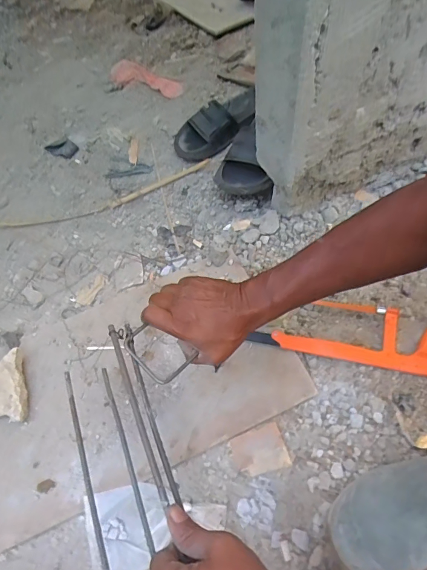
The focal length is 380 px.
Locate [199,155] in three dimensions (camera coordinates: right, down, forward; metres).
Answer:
(-0.031, -0.291, 0.862)

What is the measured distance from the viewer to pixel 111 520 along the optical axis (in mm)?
528

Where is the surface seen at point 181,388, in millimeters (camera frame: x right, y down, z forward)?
(-50, 163, 606)

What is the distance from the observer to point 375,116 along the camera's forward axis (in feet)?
1.917

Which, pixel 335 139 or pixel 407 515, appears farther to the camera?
pixel 335 139

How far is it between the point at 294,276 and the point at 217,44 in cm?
95.8

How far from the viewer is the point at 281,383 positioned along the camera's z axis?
59.1 cm

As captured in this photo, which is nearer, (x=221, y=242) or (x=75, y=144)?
(x=221, y=242)

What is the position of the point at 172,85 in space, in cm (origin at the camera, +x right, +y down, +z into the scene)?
(-11.1, -53.5, 102.3)

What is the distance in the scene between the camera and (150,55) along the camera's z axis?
3.587 ft

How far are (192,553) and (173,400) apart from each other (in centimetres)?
28.5

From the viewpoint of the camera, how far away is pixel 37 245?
79.1 centimetres

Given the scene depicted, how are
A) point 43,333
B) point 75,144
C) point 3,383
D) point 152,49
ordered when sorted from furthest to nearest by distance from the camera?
point 152,49 > point 75,144 > point 43,333 > point 3,383

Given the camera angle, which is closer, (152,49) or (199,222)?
(199,222)

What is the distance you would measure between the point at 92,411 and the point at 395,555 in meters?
0.444

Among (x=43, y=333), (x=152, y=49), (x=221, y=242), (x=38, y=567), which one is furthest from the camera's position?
(x=152, y=49)

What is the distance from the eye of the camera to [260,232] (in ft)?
2.451

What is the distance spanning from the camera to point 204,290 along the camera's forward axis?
45.7cm

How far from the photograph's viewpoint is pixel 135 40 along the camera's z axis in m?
1.144

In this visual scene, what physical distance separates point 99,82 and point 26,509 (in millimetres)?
1006

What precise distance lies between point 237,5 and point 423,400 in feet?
3.880

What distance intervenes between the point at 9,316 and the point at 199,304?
0.456 m

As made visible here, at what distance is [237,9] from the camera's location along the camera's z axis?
111.8 centimetres
